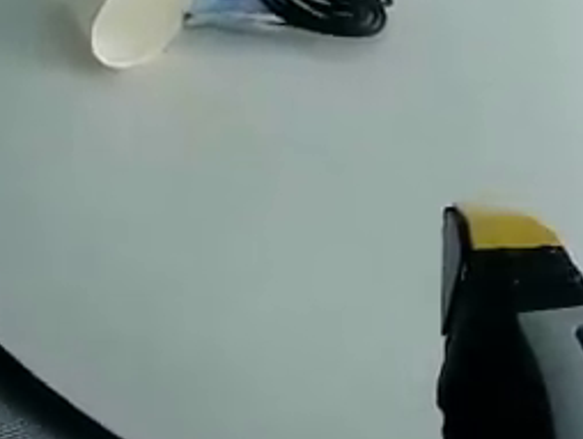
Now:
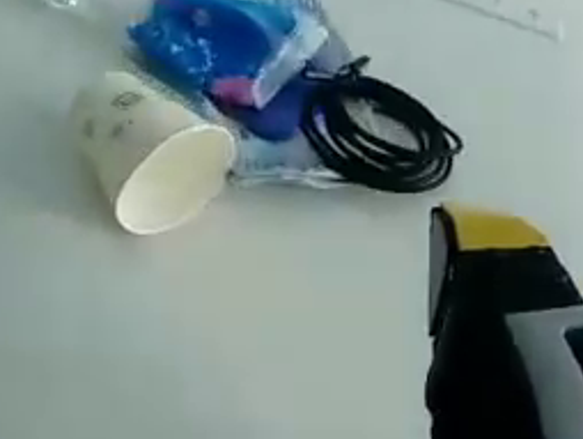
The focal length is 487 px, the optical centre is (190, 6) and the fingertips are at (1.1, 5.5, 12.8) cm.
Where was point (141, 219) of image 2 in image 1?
[112, 52]
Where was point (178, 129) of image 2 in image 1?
out of view
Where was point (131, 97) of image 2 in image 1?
out of view
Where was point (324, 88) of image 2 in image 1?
out of view
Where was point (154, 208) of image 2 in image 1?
[124, 42]
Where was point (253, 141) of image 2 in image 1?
out of view
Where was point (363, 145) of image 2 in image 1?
out of view
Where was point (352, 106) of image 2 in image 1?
out of view
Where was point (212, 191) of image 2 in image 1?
[172, 30]
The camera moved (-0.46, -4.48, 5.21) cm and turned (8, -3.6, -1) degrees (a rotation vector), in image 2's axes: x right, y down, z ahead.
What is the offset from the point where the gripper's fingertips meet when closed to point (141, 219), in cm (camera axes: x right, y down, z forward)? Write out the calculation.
Same point in image 1: (112, 52)
Lens distortion: too large to triangulate
Depth ≈ 24.5 cm
Right of the camera ≈ -2.7 cm
Down from the camera ≈ 11.5 cm
From the fingertips = (right, down, depth) − fingertips = (-2.7, 11.5, 24.5) − (1.1, 5.5, 12.8) = (-3.8, 6.0, 11.7) cm
Between the fingers? no
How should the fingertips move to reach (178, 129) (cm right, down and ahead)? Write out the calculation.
Same point in image 1: out of view, so can't triangulate
Depth ≈ 24.0 cm
Right of the camera = (x − centre x) × depth / focal length = (178 − 190) × 24.0 / 487 = -0.6 cm
Down from the camera = (y − centre y) × depth / focal length = (129 − 6) × 24.0 / 487 = 6.1 cm
From the fingertips = (right, down, depth) − fingertips = (-0.6, 6.1, 24.0) − (1.1, 5.5, 12.8) = (-1.7, 0.6, 11.2) cm
Between the fingers? no
